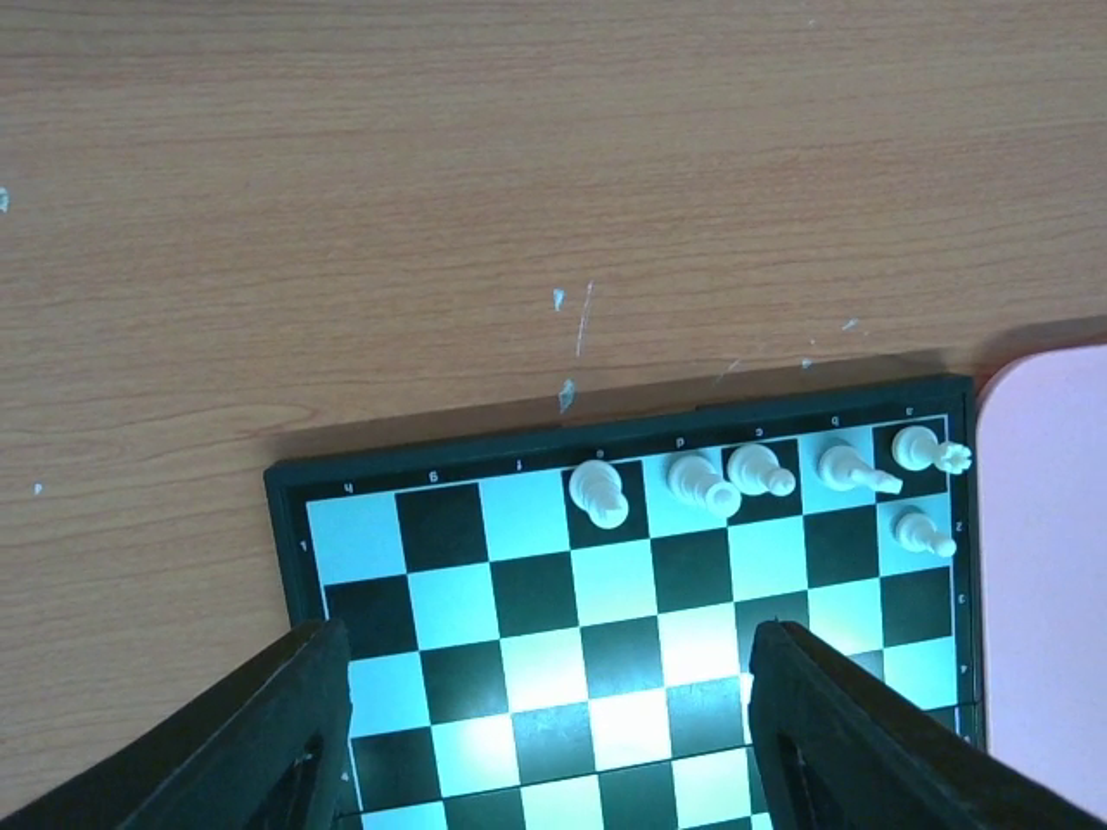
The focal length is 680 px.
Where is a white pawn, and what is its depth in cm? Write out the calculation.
Location: (594, 483)
Edge pixels: (577, 469), (626, 517)
Span in pixels = √((626 − 577)² + (517 − 469)²) = 69 px
Actual span ≈ 2.6 cm
Distance from the camera = focal length × actual span ÷ span in pixels = 680 × 2.6 ÷ 69 = 25.6 cm
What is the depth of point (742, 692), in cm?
27.7
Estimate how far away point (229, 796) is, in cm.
6.2
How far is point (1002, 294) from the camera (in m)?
0.285
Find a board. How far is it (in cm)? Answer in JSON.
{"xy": [550, 675], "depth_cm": 26.8}
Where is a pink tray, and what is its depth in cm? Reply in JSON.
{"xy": [1043, 407], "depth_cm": 29.0}
